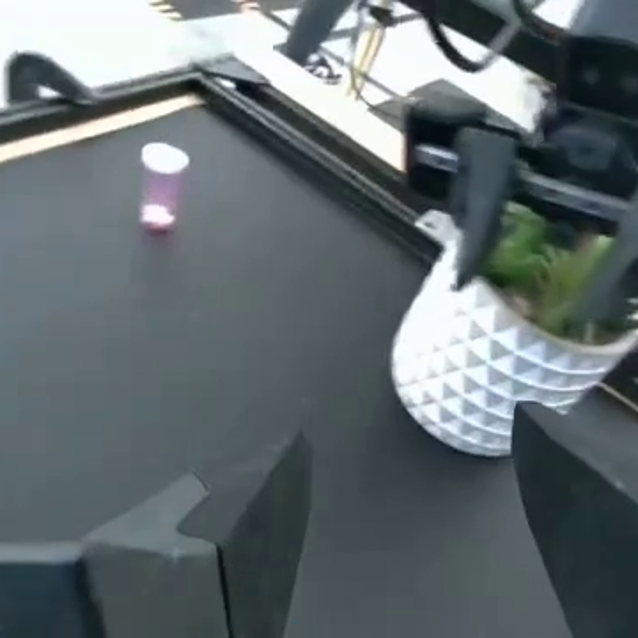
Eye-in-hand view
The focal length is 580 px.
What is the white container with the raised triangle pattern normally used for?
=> Holding a plant
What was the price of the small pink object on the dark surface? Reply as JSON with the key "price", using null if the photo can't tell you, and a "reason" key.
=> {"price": null, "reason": "The photo does not show what it cost."}
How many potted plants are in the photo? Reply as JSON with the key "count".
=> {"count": 1}
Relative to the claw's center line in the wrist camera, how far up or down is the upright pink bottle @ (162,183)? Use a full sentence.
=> On the wrist cam picture, the upright pink bottle @ (162,183) is away from where the fingers aim, vertically, by 0.9cm up.
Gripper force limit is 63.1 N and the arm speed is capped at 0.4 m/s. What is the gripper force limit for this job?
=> 63.1 N
